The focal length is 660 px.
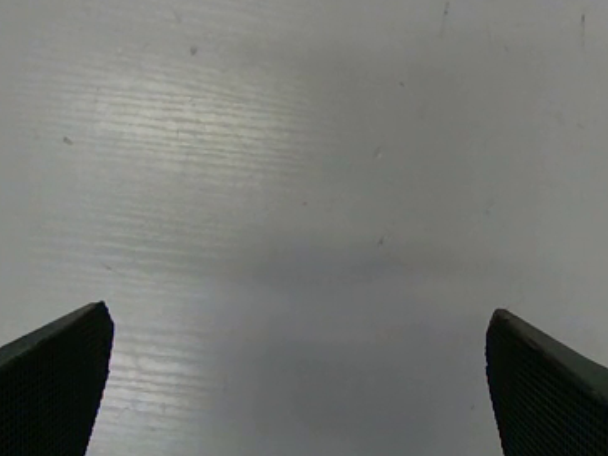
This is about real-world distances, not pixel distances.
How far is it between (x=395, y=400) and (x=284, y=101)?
14.2 cm

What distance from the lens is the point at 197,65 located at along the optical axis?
0.919ft

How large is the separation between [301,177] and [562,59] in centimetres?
13.0

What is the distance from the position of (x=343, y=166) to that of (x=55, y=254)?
0.422ft

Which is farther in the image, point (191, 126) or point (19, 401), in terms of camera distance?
point (191, 126)

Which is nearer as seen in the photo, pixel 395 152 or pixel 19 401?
pixel 19 401

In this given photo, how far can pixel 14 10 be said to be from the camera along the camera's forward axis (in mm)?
273

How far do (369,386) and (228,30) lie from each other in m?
0.17

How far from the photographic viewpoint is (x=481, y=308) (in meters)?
0.29

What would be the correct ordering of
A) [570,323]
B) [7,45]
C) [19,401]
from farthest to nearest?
[570,323]
[7,45]
[19,401]

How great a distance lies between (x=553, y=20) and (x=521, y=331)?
0.21m

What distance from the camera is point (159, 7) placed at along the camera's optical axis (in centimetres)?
27.8

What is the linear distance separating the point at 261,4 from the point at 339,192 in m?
0.09

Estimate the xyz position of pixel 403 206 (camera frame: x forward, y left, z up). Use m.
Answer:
(0.290, -0.044, 0.010)

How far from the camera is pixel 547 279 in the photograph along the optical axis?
0.30 metres

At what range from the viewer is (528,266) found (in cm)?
29.5

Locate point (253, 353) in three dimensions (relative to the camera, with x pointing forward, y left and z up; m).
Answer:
(0.287, 0.022, -0.055)

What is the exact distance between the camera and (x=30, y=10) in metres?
0.27

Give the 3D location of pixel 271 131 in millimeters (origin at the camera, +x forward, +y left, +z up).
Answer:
(284, 14, 42)

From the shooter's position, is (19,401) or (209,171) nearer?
(19,401)

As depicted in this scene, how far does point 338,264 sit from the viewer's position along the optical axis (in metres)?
0.29

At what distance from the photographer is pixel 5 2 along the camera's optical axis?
27.3 centimetres

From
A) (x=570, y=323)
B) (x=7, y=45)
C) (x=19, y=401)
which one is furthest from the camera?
(x=570, y=323)
